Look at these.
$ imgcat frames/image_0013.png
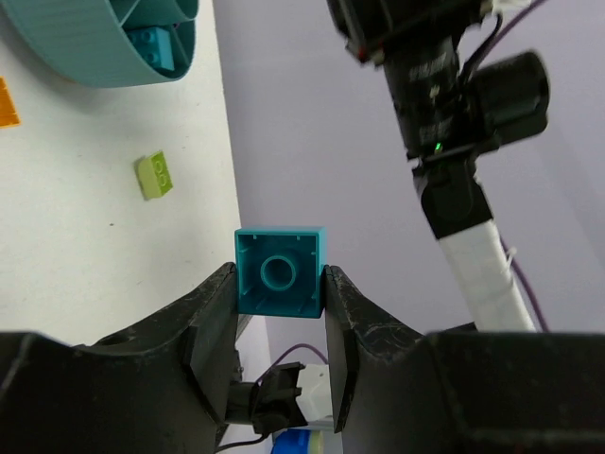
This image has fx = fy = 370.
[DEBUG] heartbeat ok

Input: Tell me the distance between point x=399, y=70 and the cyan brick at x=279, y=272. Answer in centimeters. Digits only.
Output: 23.0
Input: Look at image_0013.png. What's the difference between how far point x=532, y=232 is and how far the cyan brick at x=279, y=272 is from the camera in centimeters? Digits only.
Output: 54.5
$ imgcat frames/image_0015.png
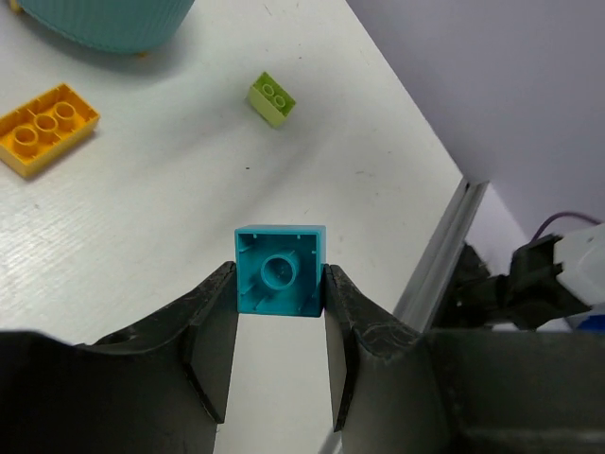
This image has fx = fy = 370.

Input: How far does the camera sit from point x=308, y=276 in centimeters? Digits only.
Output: 14.0
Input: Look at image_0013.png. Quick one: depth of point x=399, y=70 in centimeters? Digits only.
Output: 29.7
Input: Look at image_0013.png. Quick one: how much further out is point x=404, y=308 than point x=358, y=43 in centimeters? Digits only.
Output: 52.4
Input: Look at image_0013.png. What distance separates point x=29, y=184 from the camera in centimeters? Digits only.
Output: 28.1
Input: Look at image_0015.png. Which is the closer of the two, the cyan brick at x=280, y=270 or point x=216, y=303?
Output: point x=216, y=303
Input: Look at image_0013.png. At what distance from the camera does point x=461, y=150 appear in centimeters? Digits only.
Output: 33.8
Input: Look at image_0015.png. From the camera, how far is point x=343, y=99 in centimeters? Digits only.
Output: 49.6
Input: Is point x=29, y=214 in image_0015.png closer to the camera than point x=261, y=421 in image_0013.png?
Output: yes
